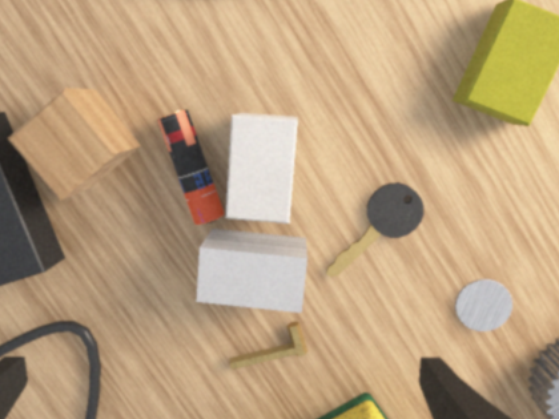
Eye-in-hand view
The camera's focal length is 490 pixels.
what is distance of the block near 252,270 to the camera
Tell me briefly.
I'd say 8.0 inches.

camera to the hex key near 274,351 distance pls
Tell me briefly.
Approximately 9.4 inches.

Tell me the distance between the camera and the spot at pixel 439,59. Tell me briefly.
The depth is 8.3 inches.

From the camera, how far is the coin near 483,305? Tell me briefly.
Close to 9.1 inches.

